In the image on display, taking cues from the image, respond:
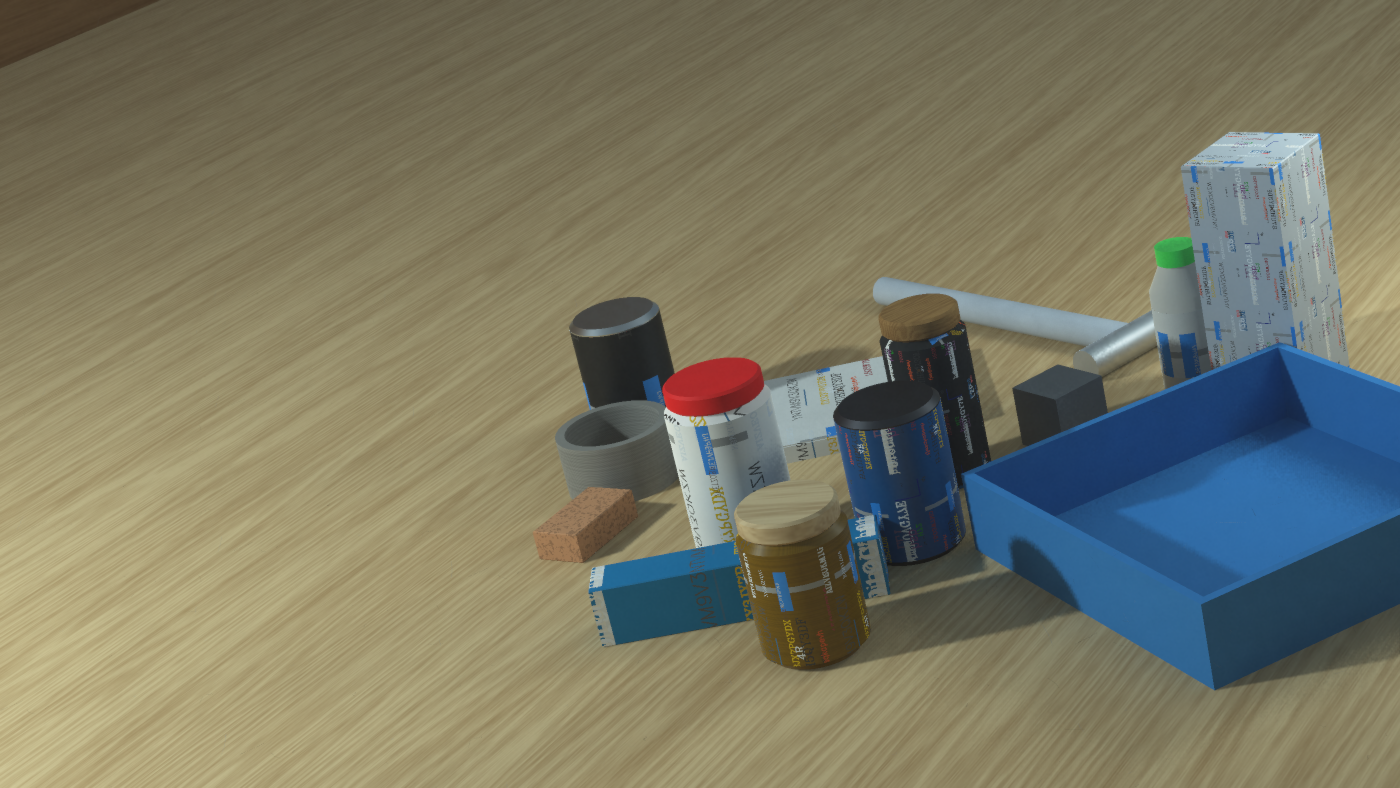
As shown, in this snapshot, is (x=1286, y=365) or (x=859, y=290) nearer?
(x=1286, y=365)

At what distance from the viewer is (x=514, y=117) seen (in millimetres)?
3037

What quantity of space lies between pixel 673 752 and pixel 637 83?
1693 millimetres

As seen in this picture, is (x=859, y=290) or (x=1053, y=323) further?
(x=859, y=290)

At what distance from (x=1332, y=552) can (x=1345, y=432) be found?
26.4 centimetres

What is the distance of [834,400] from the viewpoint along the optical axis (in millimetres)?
1910

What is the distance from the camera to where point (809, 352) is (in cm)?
206.0

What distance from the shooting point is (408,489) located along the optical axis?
197.2cm

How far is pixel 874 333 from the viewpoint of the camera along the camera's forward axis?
2.068 m

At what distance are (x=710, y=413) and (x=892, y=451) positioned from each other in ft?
0.418

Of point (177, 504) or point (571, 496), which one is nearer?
point (571, 496)

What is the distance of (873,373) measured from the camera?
1945 mm

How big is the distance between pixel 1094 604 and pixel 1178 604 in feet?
0.343

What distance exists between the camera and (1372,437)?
64.63 inches

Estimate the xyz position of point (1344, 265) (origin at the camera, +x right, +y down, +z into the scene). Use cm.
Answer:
(53.0, -10.6, 197.7)

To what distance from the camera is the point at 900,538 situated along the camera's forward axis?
5.369 ft

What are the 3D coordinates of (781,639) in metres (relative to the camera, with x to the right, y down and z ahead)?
(0.052, 0.157, 1.535)

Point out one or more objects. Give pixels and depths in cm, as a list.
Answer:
- box (1264,246): 169.2 cm
- bin (1212,512): 161.6 cm
